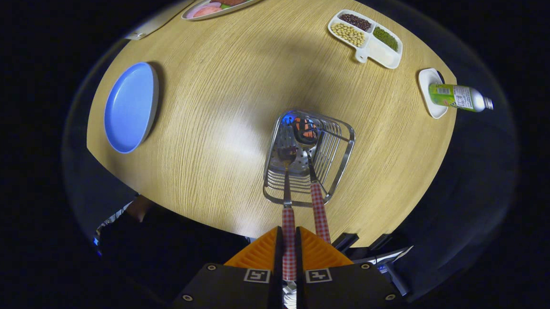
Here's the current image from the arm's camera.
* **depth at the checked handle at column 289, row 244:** 11.4 centimetres.
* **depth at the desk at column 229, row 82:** 20.8 centimetres.
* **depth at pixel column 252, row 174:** 25.3 centimetres.
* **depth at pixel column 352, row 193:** 26.7 centimetres.
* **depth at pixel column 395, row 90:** 19.6 centimetres.
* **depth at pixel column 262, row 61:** 19.5 centimetres.
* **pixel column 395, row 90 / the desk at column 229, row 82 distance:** 28.3 centimetres.
